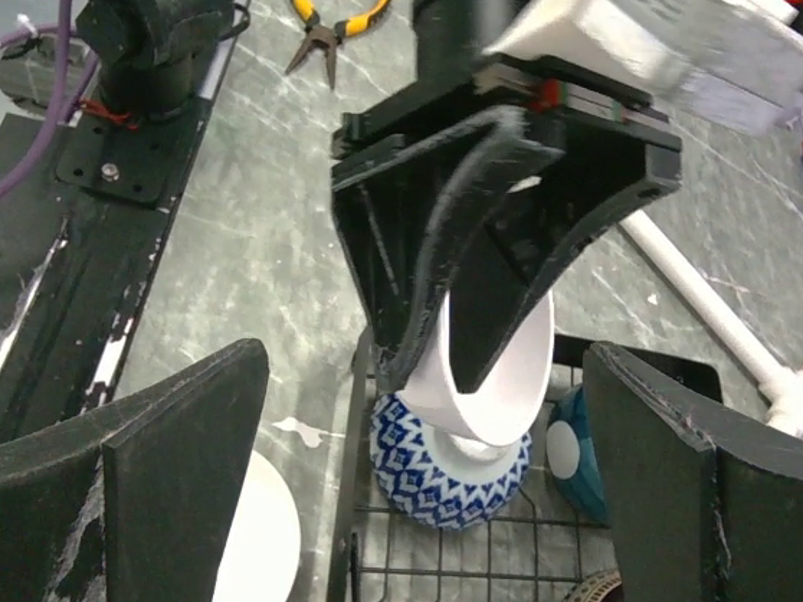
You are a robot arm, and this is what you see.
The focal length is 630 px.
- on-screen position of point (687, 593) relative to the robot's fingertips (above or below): below
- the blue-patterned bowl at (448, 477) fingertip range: 10.2 in
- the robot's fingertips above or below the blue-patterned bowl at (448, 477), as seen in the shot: above
